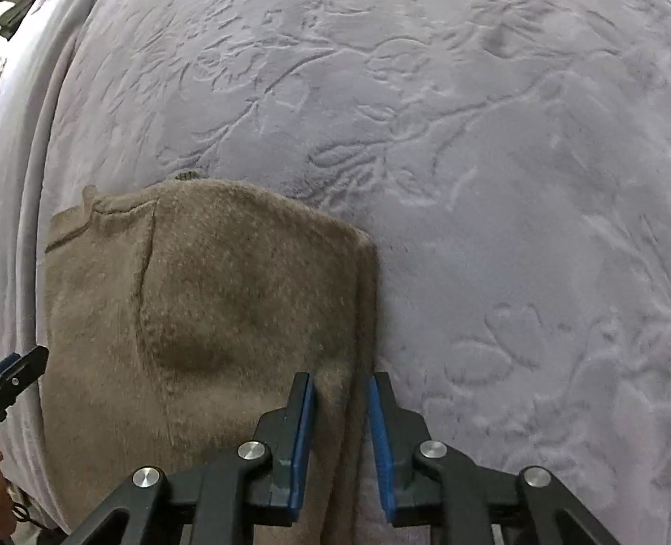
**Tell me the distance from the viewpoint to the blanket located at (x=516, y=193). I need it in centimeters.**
11.2cm.

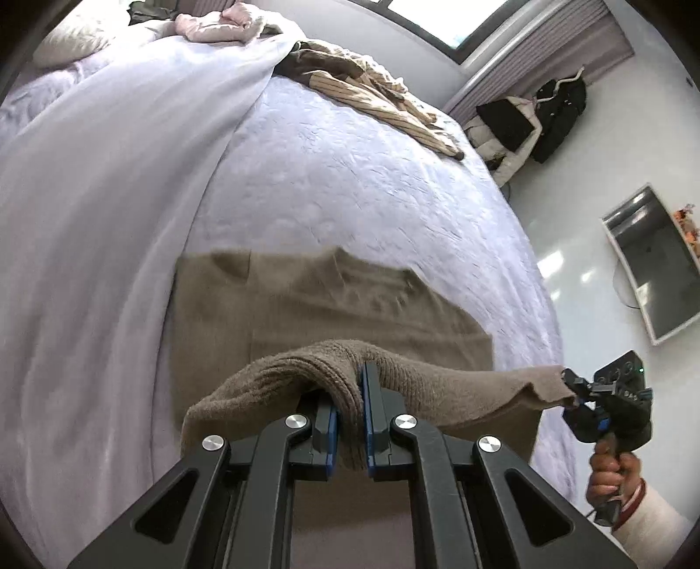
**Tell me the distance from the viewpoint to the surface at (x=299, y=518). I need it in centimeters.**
18.5cm.

